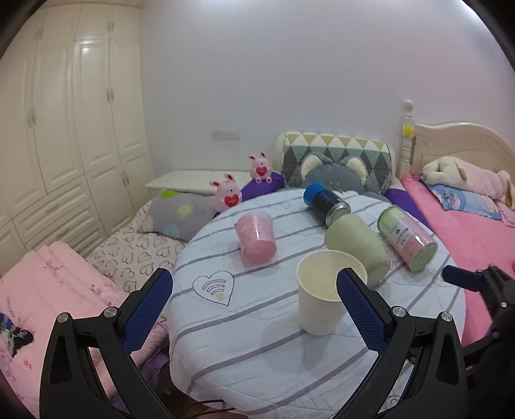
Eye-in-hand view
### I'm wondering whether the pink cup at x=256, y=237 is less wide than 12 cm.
yes

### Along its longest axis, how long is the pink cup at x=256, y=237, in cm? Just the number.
8.8

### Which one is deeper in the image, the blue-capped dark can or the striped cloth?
blue-capped dark can

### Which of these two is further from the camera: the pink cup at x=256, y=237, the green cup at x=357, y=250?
pink cup

